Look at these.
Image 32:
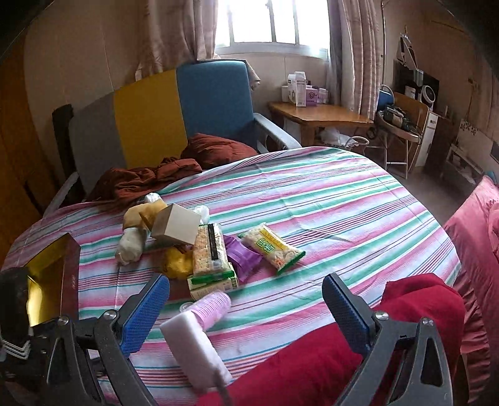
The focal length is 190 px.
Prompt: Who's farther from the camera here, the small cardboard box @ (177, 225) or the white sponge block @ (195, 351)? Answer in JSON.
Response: {"answer": "small cardboard box"}

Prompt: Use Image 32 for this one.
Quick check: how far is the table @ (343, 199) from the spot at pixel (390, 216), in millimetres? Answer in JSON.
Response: {"answer_mm": 129}

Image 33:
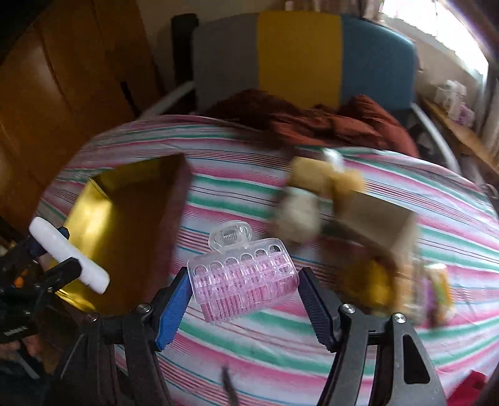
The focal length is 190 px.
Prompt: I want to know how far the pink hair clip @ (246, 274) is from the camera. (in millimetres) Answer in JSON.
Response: {"answer_mm": 109}

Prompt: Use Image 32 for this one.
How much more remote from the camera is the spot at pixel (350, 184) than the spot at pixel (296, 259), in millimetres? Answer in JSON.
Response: {"answer_mm": 156}

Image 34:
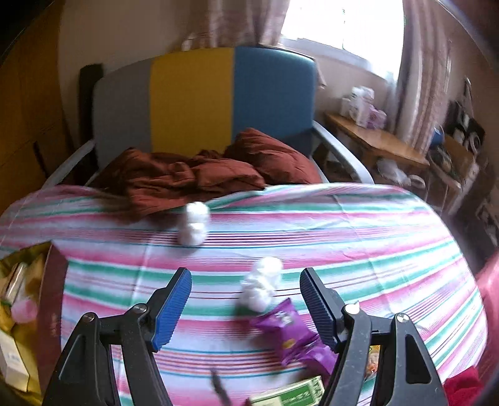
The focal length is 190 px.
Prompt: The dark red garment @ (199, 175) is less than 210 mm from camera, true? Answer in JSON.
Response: {"answer": false}

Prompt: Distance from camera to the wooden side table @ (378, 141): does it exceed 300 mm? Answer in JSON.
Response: {"answer": true}

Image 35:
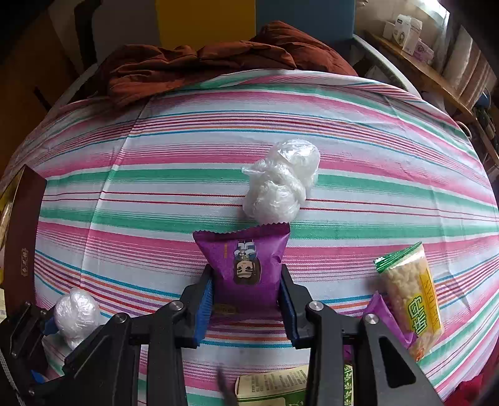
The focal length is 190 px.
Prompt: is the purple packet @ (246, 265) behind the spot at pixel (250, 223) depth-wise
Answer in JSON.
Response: {"answer": false}

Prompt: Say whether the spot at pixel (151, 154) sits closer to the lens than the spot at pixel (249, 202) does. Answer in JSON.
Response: {"answer": false}

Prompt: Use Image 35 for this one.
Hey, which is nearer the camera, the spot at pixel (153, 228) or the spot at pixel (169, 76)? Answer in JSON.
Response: {"answer": "spot at pixel (153, 228)"}

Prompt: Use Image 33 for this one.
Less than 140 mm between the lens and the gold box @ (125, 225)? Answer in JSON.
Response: {"answer": false}

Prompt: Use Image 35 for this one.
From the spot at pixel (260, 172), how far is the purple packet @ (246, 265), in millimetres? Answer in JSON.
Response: {"answer_mm": 57}

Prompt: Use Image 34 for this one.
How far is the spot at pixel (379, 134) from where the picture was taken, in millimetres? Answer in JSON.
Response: {"answer_mm": 804}

